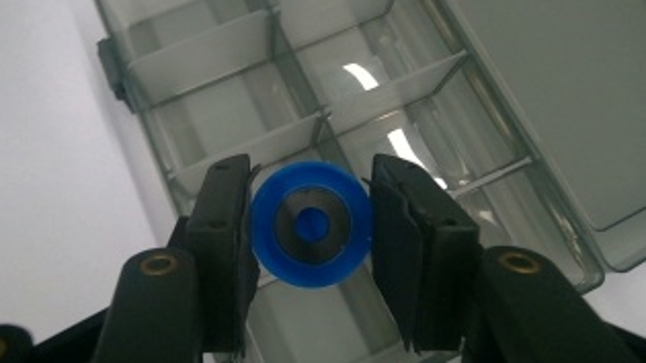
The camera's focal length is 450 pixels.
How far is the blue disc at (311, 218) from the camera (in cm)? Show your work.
True span ≈ 2.5 cm
Edges: (311, 163), (311, 286)
Span in pixels = 286 - 163 = 123 px
Distance = focal length × true span / span in pixels = 450 × 2.5 / 123 = 9.1 cm
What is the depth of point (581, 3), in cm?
22.6
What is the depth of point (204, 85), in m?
0.218
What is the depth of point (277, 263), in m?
0.091
